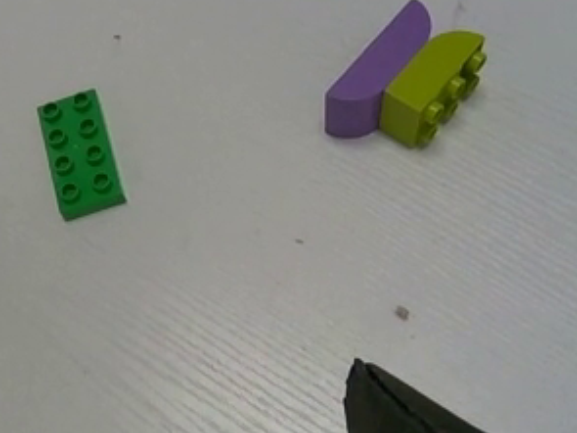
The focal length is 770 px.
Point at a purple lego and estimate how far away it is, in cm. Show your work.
Pixel: (355, 98)
Endpoints: (338, 136), (413, 1)
Apparent span = sqrt((413 - 338)^2 + (136 - 1)^2) = 154 px
Real span: about 6.8 cm
Depth = focal length * real span / apparent span = 770 * 6.8 / 154 = 34.0 cm
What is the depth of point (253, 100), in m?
0.38
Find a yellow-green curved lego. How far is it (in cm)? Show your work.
Pixel: (423, 96)
Endpoints: (391, 135), (477, 33)
Apparent span = sqrt((477 - 391)^2 + (135 - 33)^2) = 133 px
Real span: about 5.6 cm
Depth = focal length * real span / apparent span = 770 * 5.6 / 133 = 32.4 cm
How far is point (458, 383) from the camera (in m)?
0.31
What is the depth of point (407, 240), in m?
0.34
